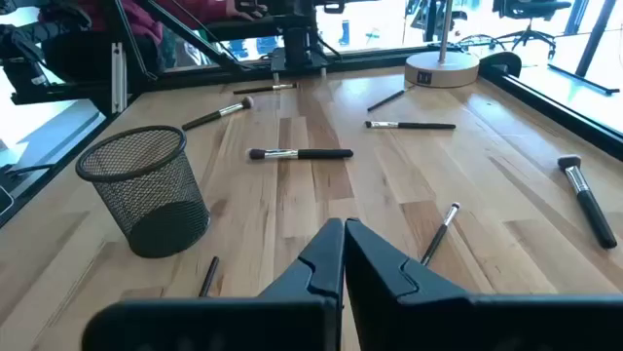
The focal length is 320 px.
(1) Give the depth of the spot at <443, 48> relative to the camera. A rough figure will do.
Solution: 24 inches
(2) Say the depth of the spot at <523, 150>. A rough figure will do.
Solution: 16 inches
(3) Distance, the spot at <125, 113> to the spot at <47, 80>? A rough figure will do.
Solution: 11 inches
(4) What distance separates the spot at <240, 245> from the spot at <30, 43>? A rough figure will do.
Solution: 28 inches
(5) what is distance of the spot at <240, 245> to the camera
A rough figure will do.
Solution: 12 inches
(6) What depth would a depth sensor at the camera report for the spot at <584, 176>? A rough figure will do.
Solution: 14 inches
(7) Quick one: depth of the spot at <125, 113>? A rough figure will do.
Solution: 24 inches
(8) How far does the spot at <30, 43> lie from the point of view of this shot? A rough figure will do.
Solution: 26 inches
